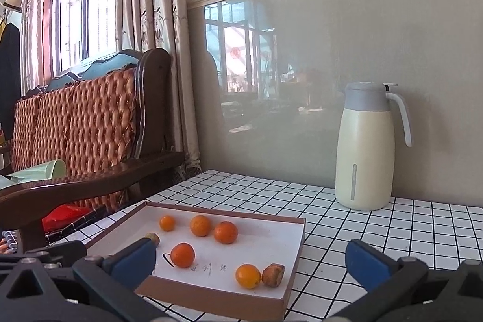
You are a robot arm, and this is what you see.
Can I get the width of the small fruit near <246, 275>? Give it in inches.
roughly 1.5 in

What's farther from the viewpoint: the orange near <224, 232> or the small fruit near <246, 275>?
the orange

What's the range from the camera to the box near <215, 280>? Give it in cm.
roughly 41.4 cm

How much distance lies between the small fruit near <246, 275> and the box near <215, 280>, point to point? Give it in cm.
roughly 5.6 cm

